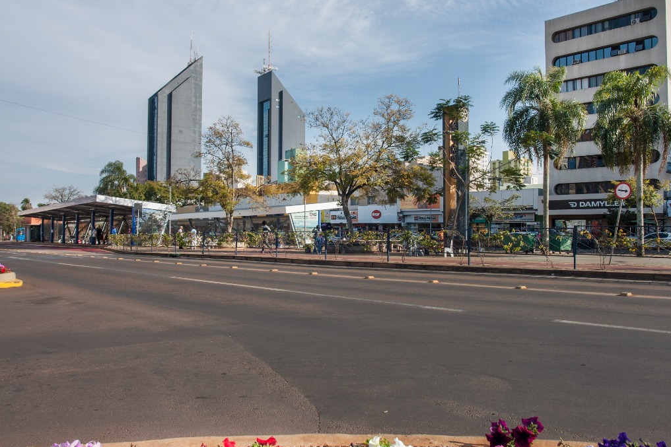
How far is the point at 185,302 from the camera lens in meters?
11.5

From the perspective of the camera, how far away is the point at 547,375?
5378 millimetres

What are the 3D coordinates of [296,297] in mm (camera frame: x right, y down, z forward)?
(-858, 1632, 12044)

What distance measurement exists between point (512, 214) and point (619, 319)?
138 ft

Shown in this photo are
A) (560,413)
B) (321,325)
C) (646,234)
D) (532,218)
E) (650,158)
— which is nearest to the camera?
(560,413)

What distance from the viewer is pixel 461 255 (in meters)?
26.1

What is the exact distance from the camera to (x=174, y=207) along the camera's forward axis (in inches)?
2207

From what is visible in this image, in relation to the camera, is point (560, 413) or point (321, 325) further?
point (321, 325)

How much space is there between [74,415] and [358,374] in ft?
8.53

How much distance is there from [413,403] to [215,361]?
255 centimetres

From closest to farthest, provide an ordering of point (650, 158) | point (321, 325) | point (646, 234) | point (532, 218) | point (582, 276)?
1. point (321, 325)
2. point (582, 276)
3. point (646, 234)
4. point (650, 158)
5. point (532, 218)

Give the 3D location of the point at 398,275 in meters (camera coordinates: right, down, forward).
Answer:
(2.10, 1.74, 18.22)

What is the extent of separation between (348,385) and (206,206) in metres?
57.3

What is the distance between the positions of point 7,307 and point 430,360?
920 cm

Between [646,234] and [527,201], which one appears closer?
[646,234]

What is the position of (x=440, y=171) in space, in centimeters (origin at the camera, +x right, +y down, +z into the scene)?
(791, -390, 4106)

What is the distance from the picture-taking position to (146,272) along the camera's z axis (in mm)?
20578

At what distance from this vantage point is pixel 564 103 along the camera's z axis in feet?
105

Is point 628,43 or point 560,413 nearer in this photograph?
point 560,413

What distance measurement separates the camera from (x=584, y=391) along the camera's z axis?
4.85m

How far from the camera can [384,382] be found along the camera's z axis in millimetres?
5216

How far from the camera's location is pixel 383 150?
33.0 meters

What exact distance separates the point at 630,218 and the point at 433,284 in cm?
3656
